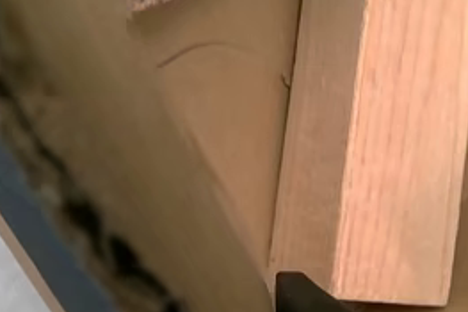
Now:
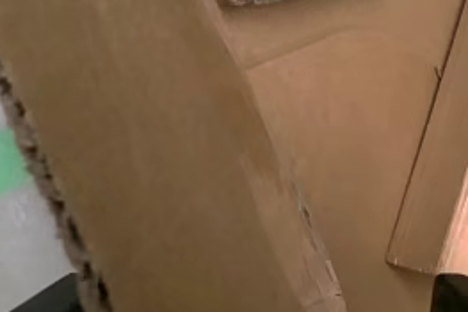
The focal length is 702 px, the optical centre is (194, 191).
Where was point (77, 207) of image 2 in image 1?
moved
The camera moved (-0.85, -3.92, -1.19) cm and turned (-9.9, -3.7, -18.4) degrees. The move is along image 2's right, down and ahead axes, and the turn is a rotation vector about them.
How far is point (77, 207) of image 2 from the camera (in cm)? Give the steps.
Same point in image 1: it moved, so can't triangulate
Depth ≈ 7.0 cm
